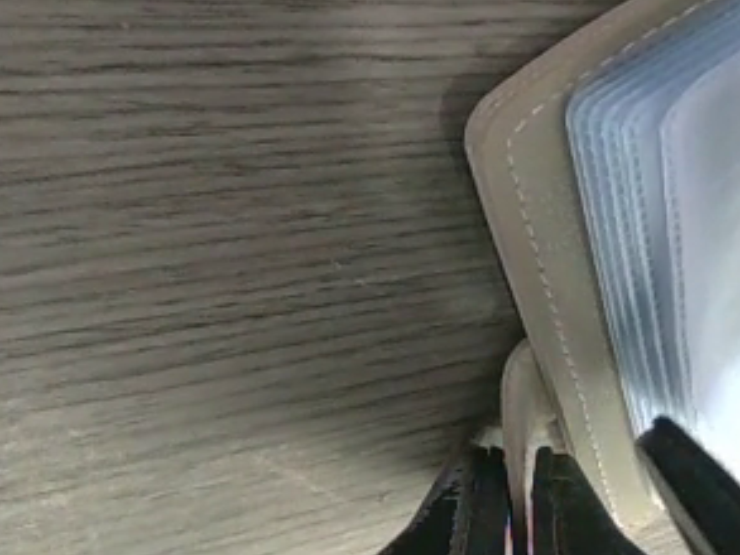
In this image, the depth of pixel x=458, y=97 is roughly 10.8 centimetres.
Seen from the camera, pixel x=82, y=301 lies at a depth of 10.5 centimetres.
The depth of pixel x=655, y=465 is 13.0 centimetres.
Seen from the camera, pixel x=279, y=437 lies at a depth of 12.8 centimetres.
